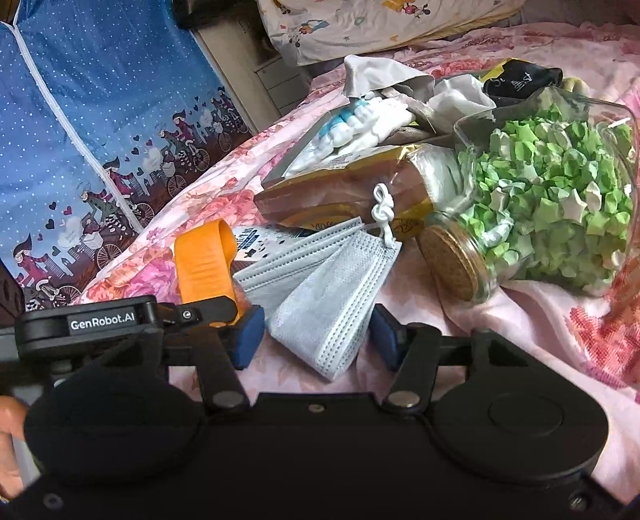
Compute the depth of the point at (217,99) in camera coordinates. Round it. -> ~120 cm
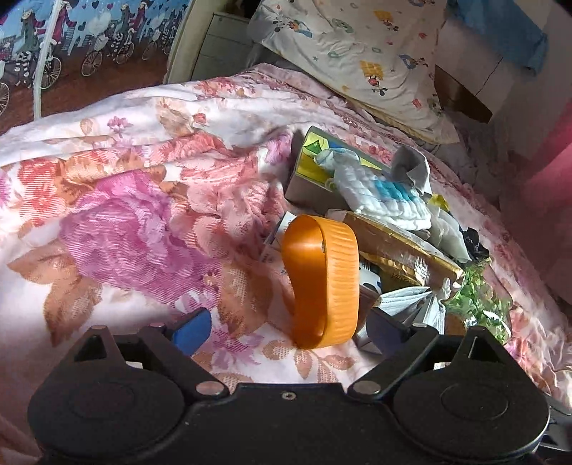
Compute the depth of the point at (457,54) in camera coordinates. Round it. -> ~127 cm
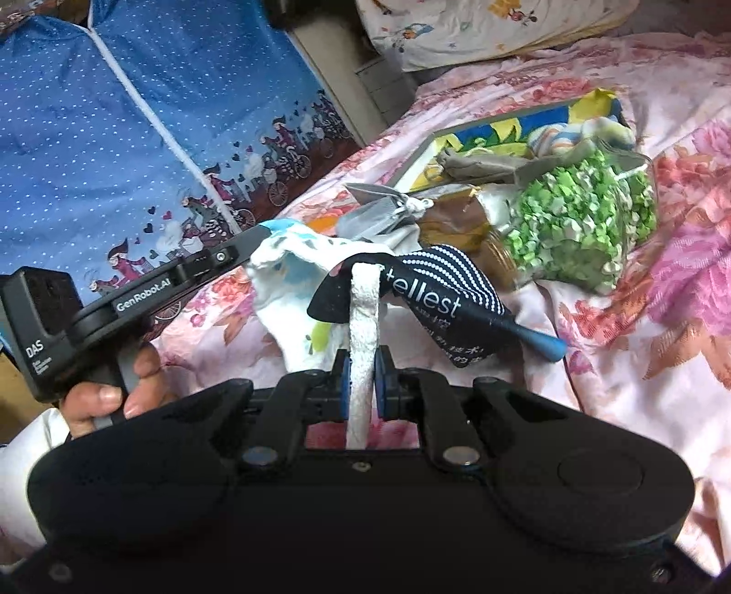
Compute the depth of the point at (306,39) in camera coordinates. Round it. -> ~137 cm
